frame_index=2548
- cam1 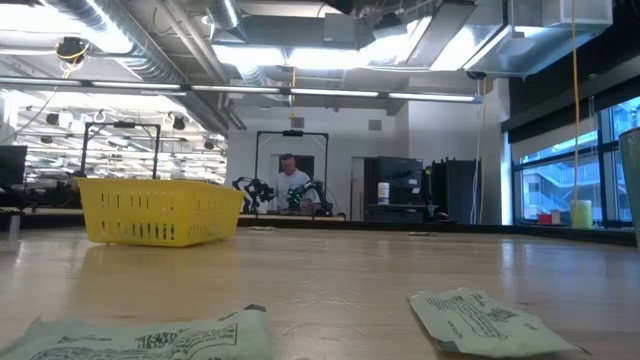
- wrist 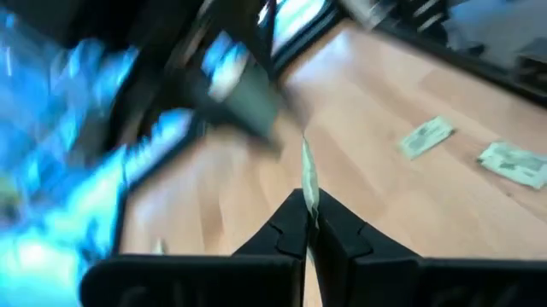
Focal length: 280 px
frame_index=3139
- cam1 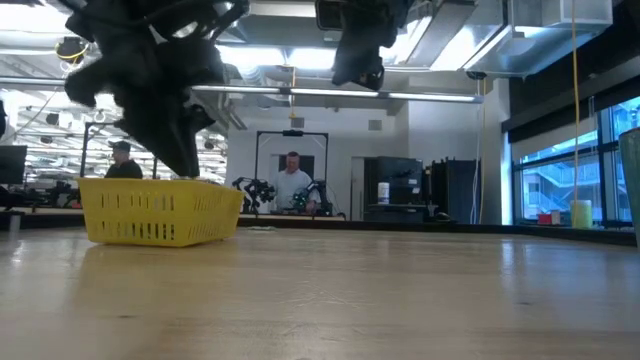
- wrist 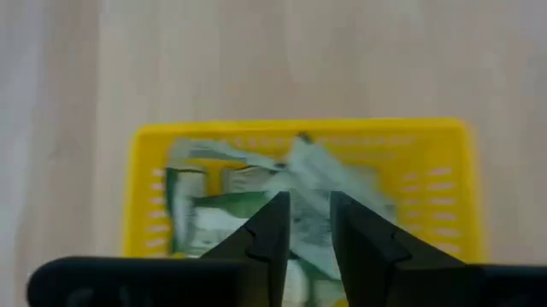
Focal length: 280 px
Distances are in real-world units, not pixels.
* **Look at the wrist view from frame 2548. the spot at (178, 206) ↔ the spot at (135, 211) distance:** 195 millimetres
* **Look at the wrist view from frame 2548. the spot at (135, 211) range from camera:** 732 millimetres
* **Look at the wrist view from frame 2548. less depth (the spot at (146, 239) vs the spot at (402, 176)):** The spot at (402, 176)
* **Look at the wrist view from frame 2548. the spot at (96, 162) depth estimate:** 162 millimetres
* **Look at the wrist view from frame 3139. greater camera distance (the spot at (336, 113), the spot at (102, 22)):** The spot at (102, 22)
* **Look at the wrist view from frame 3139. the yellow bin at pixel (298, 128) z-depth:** 123 millimetres
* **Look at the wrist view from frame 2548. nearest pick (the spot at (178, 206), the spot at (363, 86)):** The spot at (363, 86)
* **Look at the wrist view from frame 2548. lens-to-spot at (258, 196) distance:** 478 millimetres
